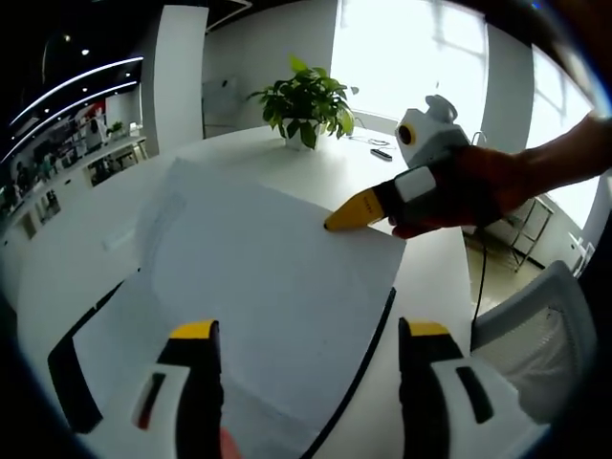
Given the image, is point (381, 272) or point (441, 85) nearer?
point (381, 272)

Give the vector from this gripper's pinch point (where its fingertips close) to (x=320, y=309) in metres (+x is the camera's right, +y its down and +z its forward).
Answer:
(0.006, 0.004, 0.035)

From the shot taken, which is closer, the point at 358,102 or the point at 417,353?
the point at 417,353

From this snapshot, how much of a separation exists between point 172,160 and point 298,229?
0.76 meters

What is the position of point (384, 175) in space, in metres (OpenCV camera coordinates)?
(0.244, -0.174, 0.599)

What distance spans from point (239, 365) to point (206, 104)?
3719 millimetres

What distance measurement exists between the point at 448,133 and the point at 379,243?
13.4cm

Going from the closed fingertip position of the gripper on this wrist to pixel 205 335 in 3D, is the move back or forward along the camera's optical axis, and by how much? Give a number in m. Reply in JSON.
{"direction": "back", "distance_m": 0.036}

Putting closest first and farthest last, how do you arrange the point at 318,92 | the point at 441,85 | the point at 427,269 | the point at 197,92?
the point at 427,269 < the point at 318,92 < the point at 441,85 < the point at 197,92

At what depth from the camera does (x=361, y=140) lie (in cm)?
108.8

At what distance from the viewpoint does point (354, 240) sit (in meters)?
0.17

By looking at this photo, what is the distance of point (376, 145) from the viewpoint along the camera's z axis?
0.99 metres

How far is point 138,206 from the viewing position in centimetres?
36.1

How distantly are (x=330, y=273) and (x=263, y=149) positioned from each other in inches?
27.43

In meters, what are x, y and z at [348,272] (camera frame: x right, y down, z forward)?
(0.032, 0.034, 0.159)

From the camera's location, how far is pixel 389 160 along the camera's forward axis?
2.497 ft

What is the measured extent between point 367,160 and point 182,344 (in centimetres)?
78.5

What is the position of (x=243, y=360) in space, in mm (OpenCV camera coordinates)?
(-57, 114, 142)

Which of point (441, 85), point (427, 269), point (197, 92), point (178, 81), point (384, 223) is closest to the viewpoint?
point (427, 269)

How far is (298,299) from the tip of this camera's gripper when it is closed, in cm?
4.3

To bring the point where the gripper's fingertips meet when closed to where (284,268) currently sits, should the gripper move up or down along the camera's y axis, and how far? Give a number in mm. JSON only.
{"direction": "up", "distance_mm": 26}

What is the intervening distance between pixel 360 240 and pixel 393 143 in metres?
1.25

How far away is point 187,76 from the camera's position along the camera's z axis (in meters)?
1.69

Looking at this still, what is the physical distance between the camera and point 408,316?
8.31 inches

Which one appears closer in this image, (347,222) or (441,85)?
(347,222)

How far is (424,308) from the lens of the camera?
0.22 m

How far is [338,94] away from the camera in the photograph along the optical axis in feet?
2.13
